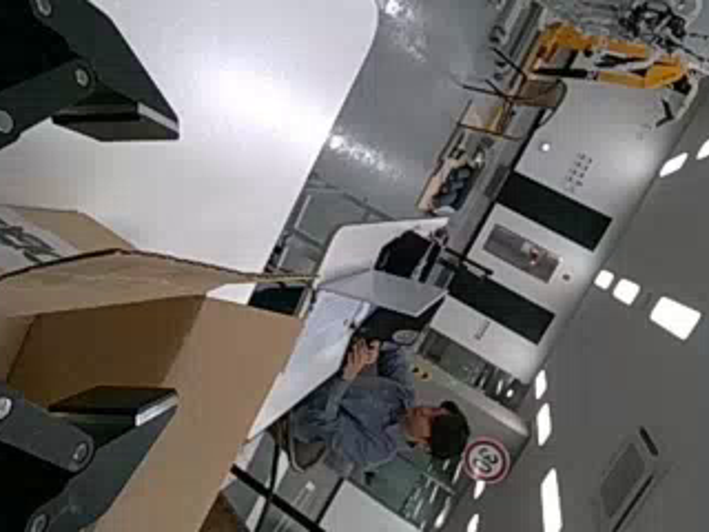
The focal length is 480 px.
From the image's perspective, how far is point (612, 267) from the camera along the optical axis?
320.14 inches

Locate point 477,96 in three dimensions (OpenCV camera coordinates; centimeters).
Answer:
(115.5, -159.4, 441.2)

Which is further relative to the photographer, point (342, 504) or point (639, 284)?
point (342, 504)

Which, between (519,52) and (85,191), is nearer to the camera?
(85,191)

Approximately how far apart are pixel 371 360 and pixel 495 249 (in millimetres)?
8475

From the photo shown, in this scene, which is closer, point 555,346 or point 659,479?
point 659,479

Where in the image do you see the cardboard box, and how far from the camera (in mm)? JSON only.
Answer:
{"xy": [100, 344], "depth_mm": 289}

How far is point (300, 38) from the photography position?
1.364 feet

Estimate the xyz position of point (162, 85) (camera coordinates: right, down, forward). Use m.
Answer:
(-0.126, -0.120, 0.324)

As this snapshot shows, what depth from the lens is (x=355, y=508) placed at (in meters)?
10.689

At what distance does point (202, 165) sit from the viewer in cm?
39.7

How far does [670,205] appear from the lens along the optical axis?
6654 millimetres

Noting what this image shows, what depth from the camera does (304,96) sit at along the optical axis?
0.466 m

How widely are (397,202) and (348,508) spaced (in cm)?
903.1

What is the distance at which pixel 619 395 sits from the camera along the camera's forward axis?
4800 millimetres

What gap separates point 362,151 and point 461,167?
252.8cm

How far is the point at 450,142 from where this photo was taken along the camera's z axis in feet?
14.329

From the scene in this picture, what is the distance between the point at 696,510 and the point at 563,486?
2.406 meters
